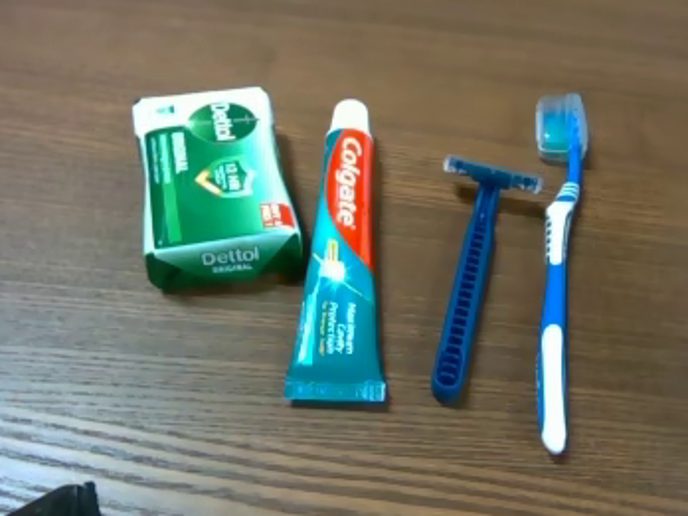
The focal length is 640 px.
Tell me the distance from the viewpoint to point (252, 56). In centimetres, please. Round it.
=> 35 centimetres
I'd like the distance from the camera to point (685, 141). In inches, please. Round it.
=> 13 inches
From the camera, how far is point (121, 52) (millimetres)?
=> 346 millimetres
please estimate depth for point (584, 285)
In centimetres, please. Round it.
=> 26 centimetres
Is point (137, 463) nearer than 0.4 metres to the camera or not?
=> Yes
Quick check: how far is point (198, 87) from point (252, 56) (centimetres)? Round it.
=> 4 centimetres
